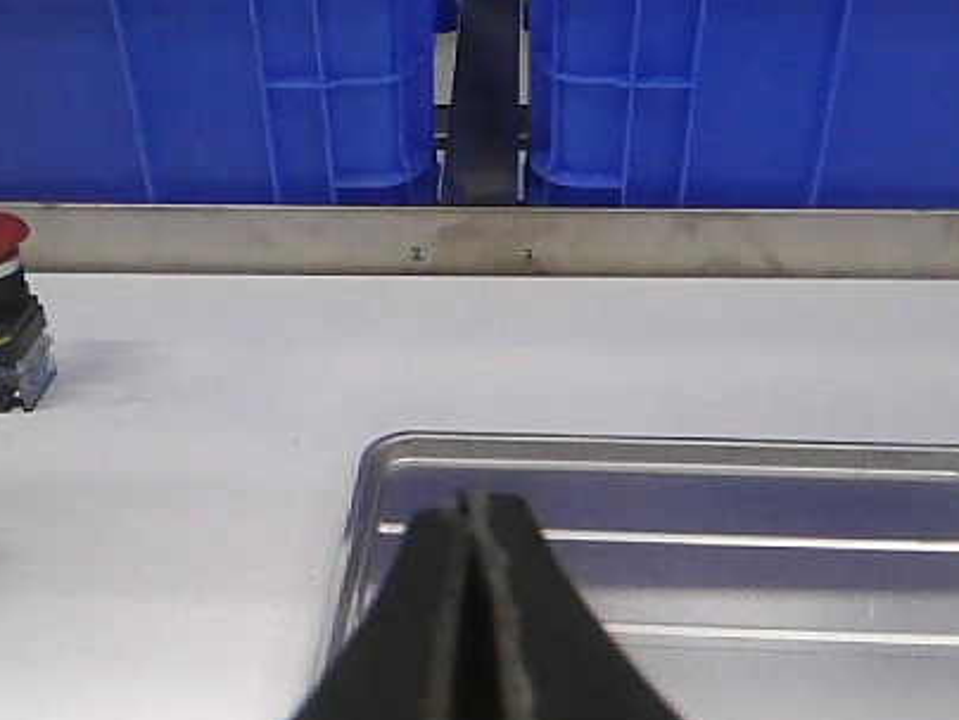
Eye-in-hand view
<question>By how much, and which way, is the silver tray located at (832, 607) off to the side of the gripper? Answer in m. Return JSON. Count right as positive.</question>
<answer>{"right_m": 0.117}</answer>
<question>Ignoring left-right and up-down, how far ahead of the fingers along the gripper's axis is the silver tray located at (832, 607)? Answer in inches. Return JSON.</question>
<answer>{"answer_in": 8.4}</answer>
